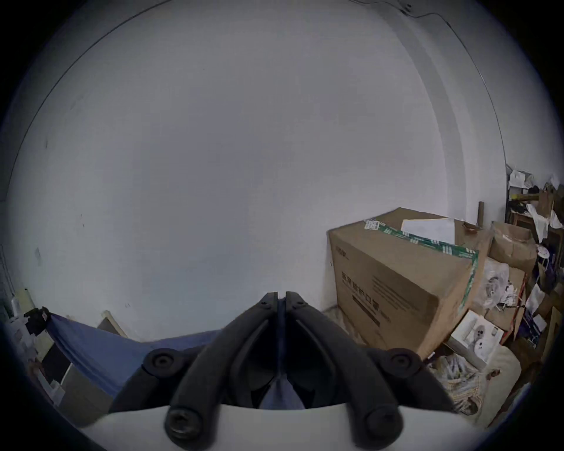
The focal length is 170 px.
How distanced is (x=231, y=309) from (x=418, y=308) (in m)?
0.814

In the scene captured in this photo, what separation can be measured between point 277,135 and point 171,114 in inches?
19.74

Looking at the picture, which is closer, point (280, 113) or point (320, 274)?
point (280, 113)

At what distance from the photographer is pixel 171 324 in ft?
2.371

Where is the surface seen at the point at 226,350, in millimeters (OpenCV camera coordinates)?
(-22, 49, 52)

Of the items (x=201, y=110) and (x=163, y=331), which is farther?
(x=163, y=331)

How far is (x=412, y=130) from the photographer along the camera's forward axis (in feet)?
2.451

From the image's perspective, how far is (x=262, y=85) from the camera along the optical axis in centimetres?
58.1

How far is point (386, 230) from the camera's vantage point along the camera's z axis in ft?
2.116

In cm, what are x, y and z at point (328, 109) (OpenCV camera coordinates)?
(22.5, -56.3, 65.6)

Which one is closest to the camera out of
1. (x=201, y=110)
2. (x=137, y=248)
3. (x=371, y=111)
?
(x=201, y=110)

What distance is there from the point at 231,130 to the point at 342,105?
1.837ft

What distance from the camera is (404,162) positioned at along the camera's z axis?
775mm

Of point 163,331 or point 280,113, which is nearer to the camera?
point 280,113

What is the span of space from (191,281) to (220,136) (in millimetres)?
680

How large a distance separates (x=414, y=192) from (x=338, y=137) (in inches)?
24.39

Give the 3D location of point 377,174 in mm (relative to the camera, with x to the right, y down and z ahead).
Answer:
(504, -273, 762)

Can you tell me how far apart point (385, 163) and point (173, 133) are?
1.061 meters

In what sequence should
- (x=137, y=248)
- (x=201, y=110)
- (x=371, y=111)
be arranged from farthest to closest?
1. (x=371, y=111)
2. (x=137, y=248)
3. (x=201, y=110)

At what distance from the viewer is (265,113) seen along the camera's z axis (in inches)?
24.42

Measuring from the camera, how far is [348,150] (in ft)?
2.349

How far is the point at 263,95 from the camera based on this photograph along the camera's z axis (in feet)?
1.957

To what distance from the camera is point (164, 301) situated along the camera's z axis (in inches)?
27.26
